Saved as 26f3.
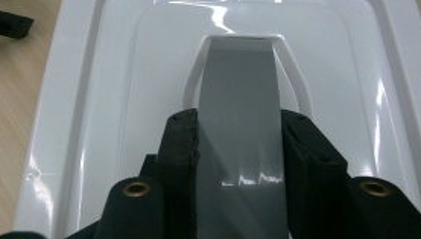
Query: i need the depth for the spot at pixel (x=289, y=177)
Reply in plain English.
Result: Looks like 9cm.
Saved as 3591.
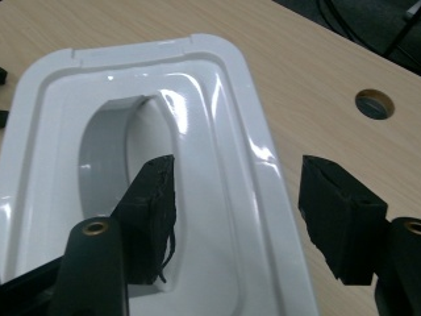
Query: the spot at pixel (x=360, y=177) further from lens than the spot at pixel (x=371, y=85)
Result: no
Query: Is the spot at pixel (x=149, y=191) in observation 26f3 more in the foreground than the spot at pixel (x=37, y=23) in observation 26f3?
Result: yes
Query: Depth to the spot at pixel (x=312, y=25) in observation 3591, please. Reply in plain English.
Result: It's roughly 43cm from the lens.
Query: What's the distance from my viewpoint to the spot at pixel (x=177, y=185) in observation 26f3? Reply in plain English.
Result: 8cm or so.
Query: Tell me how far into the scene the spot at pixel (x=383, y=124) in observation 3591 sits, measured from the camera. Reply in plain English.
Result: About 35cm from the camera.
